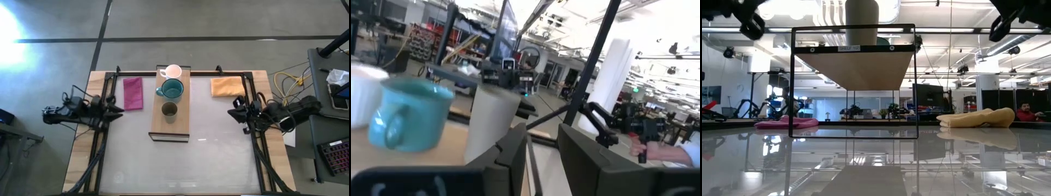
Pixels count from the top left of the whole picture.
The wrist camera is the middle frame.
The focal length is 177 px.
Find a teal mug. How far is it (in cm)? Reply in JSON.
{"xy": [406, 117], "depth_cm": 26.0}
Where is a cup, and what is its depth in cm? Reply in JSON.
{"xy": [490, 127], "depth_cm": 29.7}
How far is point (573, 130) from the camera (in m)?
0.092
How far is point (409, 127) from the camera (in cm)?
26.9
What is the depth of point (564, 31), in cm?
485.3
